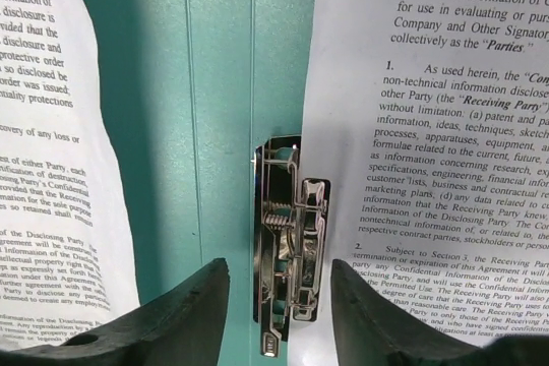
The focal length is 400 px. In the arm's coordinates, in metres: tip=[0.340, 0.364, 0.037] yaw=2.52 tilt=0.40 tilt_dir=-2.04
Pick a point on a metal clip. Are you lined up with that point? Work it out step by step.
Metal clip: pixel (290, 204)
Going straight down, the gripper lands at: (280, 261)
Error right in the picture ≈ 0.005 m
Error up in the picture ≈ 0.024 m
Picture right, in the arm's axes = (cos(yaw), sin(yaw)) = (cos(2.52), sin(2.52)) = (-0.813, 0.582)
Picture up, in the arm's axes = (-sin(yaw), cos(yaw)) = (-0.582, -0.813)
Move = error right × picture right + error up × picture up = 0.005 × (-0.813, 0.582) + 0.024 × (-0.582, -0.813) = (-0.018, -0.017) m
New position = tip + move = (0.340, 0.364) + (-0.018, -0.017) = (0.322, 0.347) m
Length of the move = √((-0.018)² + (-0.017)²) = 0.025 m
Lined up (within 0.02 m)? 0.025 ≥ 0.02, so no
